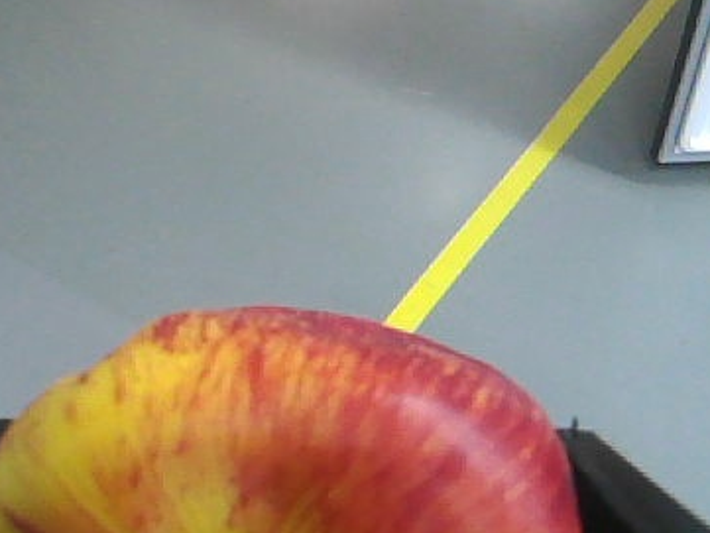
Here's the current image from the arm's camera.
Please tell me whether the point at (x=113, y=56) or the point at (x=508, y=213) is farther from the camera. -> Looking at the point at (x=113, y=56) and the point at (x=508, y=213), the one further back is the point at (x=113, y=56).
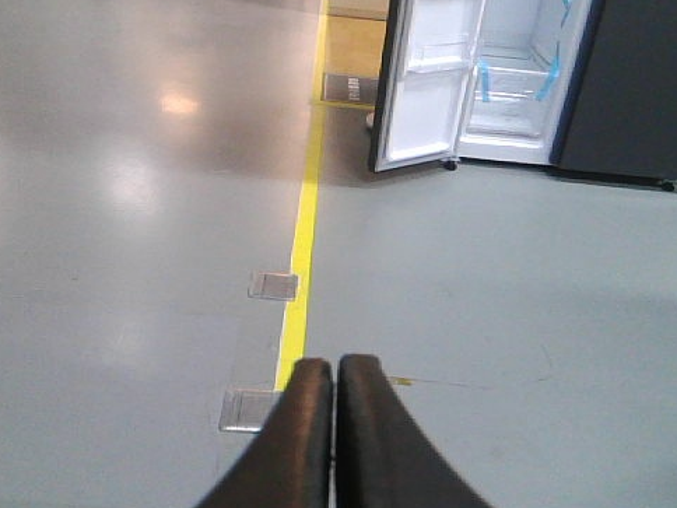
Please tell me whether the point at (x=109, y=105) or the point at (x=162, y=213) is farther from the camera. -> Looking at the point at (x=109, y=105) and the point at (x=162, y=213), the one further back is the point at (x=109, y=105).
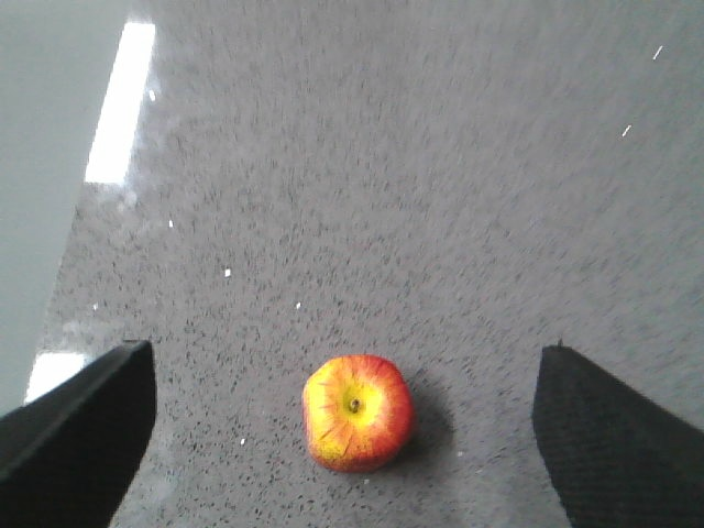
Please tell me whether the point at (x=516, y=24) or the point at (x=371, y=194) is farther from the camera. -> Looking at the point at (x=516, y=24) and the point at (x=371, y=194), the one further back is the point at (x=516, y=24).
